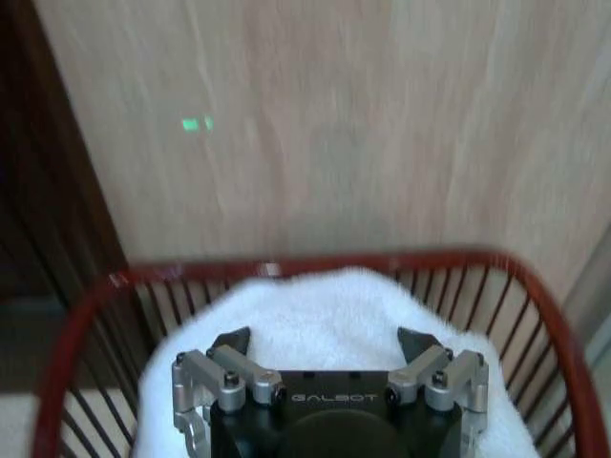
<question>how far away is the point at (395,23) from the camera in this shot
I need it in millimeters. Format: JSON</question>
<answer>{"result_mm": 209}</answer>
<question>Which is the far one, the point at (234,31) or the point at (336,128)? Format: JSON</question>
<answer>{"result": "point at (336,128)"}</answer>
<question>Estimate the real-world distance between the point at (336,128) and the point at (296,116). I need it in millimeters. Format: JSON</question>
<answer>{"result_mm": 32}</answer>
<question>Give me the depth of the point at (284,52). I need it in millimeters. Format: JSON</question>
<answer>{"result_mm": 216}</answer>
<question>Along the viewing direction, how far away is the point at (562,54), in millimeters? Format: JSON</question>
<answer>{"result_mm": 218}</answer>
